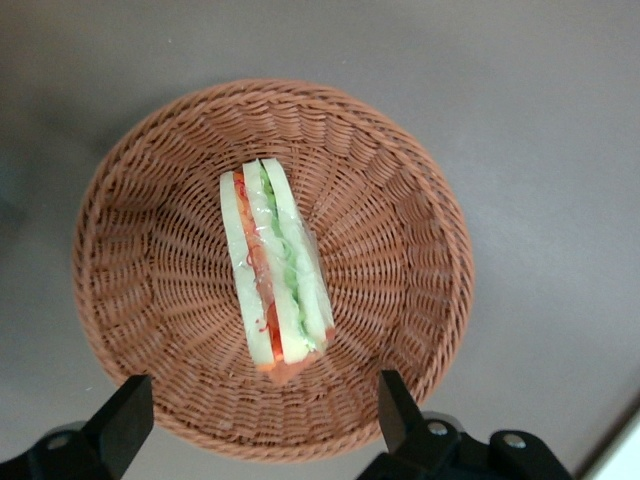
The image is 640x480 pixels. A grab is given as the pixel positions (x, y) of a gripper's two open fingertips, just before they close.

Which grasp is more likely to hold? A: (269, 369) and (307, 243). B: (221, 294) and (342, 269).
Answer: B

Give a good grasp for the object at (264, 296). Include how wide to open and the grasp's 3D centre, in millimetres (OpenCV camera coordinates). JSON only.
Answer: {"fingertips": [[227, 291], [336, 273]], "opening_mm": 70, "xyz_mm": [-26, 24, 246]}

